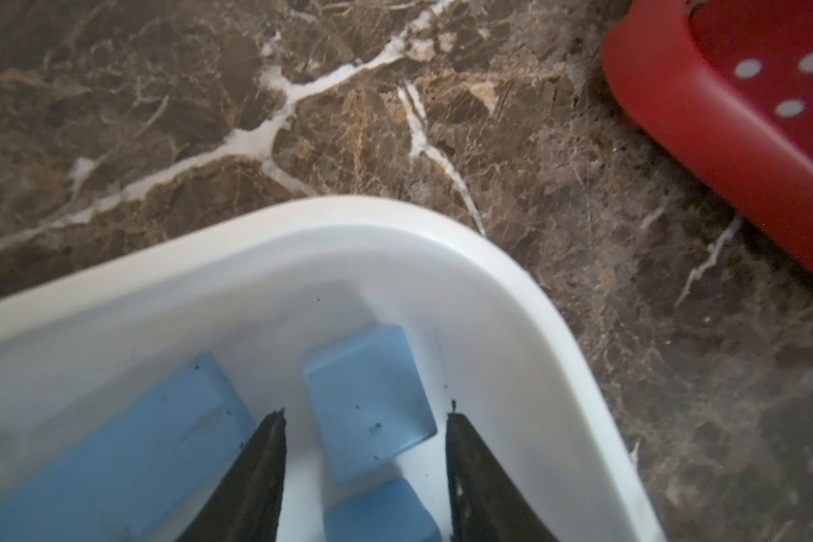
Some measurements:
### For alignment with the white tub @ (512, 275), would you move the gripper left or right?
I'm going with right.

